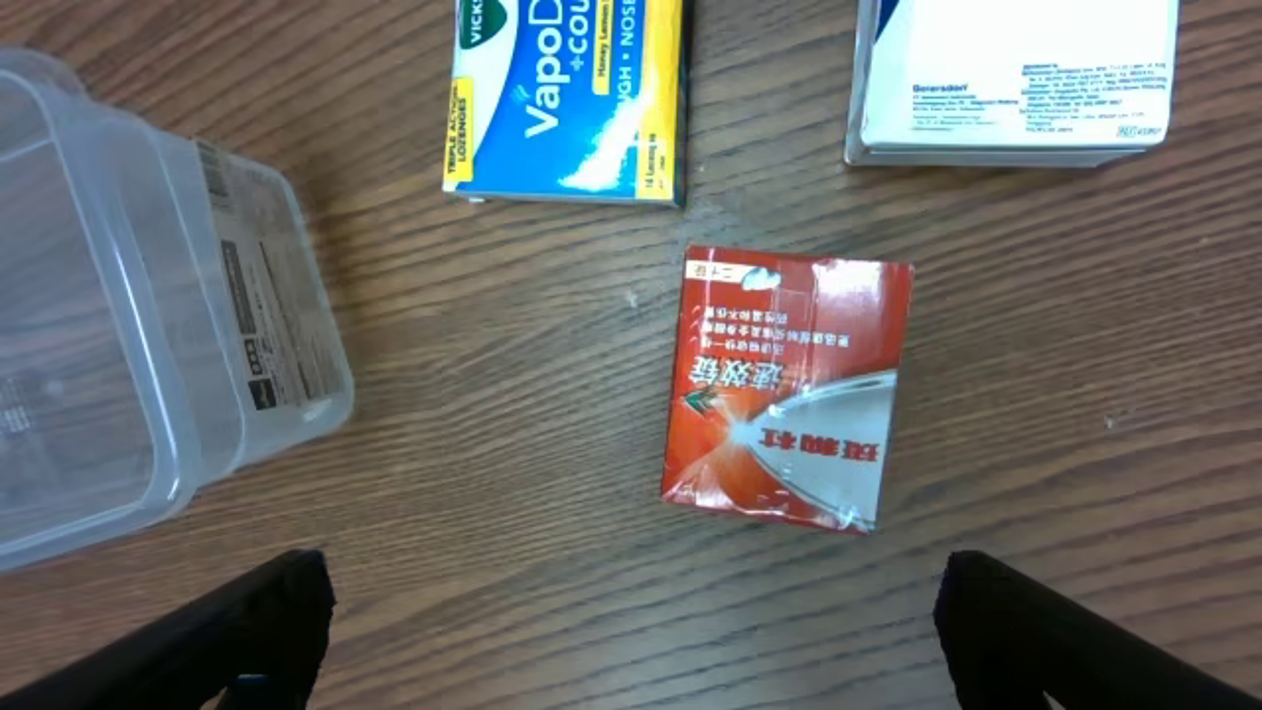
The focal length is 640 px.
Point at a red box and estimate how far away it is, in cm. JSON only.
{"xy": [791, 316], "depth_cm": 20.2}
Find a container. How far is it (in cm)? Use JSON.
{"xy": [178, 373], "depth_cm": 17.1}
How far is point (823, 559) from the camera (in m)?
0.234
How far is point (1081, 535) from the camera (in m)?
0.217
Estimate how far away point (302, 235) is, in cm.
25.3
